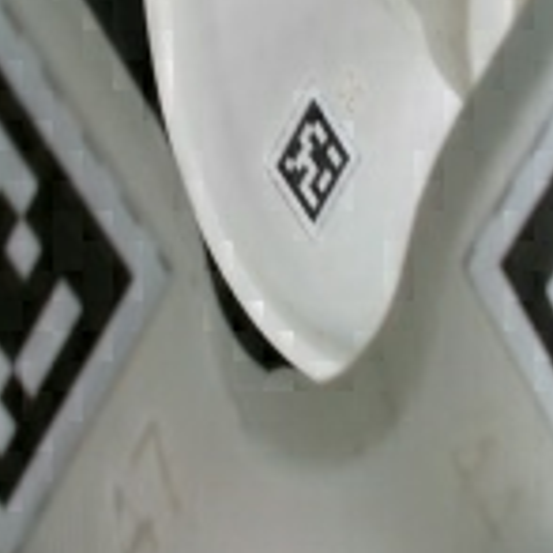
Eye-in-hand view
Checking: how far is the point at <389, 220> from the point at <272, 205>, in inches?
Around 1.8 inches.

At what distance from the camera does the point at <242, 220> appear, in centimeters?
Around 21.6 centimeters.

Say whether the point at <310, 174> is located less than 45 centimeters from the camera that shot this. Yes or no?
Yes.

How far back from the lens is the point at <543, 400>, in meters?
Around 0.064 meters.

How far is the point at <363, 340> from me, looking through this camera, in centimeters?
Around 23.4 centimeters.

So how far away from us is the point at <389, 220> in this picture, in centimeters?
Around 22.7 centimeters.

